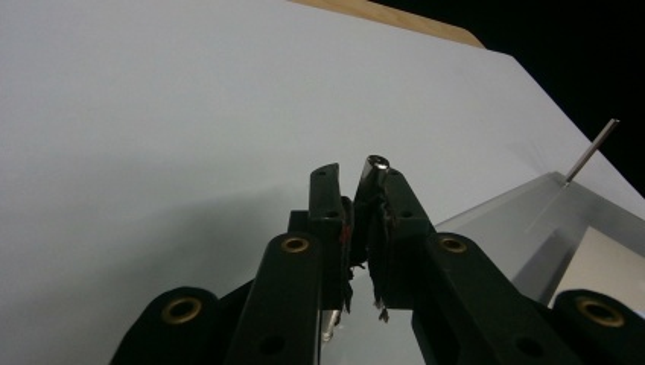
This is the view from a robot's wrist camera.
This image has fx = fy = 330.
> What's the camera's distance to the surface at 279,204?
Depth: 5.6 inches.
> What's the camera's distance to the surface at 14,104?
Depth: 4.3 inches.
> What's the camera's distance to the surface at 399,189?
Depth: 3.6 inches.
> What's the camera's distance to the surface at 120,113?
Depth: 5.0 inches.
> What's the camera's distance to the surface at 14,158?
Depth: 4.0 inches.
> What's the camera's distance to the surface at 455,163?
Depth: 9.4 inches.
